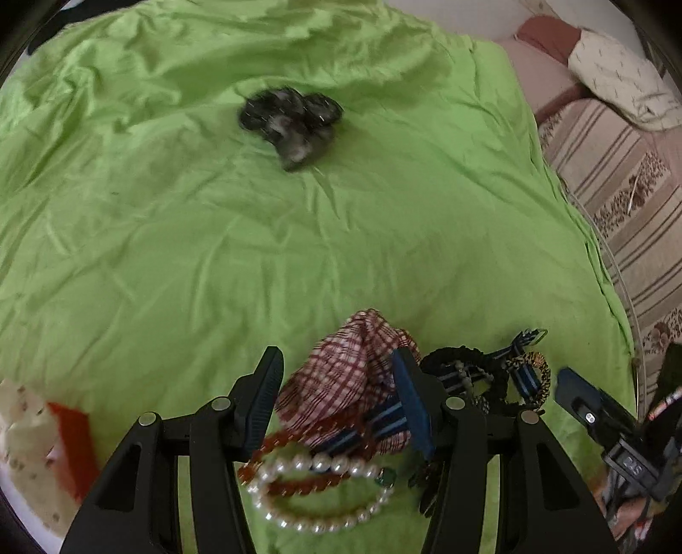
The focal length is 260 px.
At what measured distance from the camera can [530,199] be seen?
297 mm

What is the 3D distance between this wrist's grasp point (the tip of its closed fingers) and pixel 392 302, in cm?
6.1

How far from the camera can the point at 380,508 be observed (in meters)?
0.107

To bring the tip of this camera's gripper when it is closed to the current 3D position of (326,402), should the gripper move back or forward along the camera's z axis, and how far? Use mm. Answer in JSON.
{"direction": "back", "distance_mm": 23}

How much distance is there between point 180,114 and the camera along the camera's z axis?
0.189m

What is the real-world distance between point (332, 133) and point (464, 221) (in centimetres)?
15.9

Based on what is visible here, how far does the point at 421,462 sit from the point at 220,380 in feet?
0.414

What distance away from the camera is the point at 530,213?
0.951ft

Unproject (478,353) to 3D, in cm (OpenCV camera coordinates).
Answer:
(8.7, 4.3, 14.3)

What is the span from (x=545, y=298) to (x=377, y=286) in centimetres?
21.4

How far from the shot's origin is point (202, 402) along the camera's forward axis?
0.364ft

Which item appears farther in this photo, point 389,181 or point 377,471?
point 389,181

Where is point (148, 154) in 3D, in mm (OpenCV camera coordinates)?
(-171, -118, 167)

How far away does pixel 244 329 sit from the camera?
137 millimetres

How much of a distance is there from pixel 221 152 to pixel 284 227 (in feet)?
0.354

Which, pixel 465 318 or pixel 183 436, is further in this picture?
pixel 465 318

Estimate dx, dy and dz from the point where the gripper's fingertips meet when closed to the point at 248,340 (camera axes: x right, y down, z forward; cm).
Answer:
(-4.9, -0.5, 0.4)

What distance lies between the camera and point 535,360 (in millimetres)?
160

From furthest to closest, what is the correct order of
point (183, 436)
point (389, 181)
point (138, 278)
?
point (389, 181)
point (138, 278)
point (183, 436)

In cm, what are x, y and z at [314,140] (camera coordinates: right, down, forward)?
(-2.2, -12.8, 20.5)

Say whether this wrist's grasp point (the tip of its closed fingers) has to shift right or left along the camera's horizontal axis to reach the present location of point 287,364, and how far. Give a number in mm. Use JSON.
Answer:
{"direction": "left", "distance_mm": 27}

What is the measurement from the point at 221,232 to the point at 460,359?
0.173 m

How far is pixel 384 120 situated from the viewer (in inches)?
11.21

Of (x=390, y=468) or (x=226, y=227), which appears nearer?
(x=390, y=468)

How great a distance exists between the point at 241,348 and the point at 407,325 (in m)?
0.105

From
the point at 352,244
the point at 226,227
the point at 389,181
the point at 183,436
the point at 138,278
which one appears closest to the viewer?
the point at 183,436

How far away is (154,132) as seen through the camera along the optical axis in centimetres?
17.7
